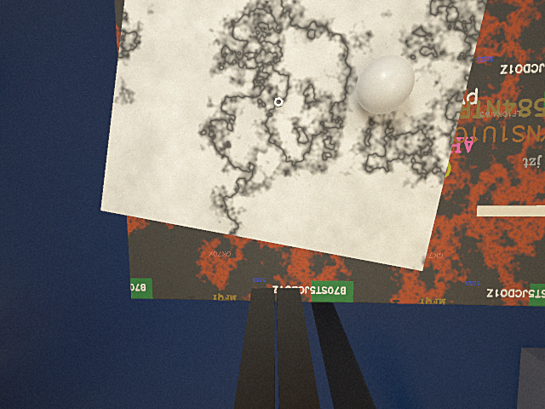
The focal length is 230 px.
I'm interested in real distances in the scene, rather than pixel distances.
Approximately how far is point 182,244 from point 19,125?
1.591 m

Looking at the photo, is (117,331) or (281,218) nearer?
(281,218)

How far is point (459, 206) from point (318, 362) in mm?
1256

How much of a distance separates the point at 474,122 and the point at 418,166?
81mm

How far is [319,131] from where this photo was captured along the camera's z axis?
0.284 m

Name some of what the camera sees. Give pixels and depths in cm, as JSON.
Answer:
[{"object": "nut", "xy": [275, 102], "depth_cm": 27.9}, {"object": "ball", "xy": [385, 83], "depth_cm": 22.4}]

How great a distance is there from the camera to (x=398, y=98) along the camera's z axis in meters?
0.231

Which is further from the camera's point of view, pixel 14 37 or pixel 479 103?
pixel 14 37

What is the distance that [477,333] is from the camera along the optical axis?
116.3cm

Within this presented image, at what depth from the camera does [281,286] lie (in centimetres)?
30.3

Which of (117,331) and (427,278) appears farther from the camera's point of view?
(117,331)

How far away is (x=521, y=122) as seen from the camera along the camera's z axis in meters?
0.271

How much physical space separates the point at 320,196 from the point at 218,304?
114.0 cm

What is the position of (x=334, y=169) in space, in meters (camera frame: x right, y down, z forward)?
(0.076, -0.043, 0.286)

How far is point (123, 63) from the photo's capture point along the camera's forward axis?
291 mm

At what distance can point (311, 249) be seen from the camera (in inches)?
11.62

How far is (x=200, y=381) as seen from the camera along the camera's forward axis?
1.270 metres

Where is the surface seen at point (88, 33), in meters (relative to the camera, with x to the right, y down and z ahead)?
(-0.921, -0.857, 1.163)
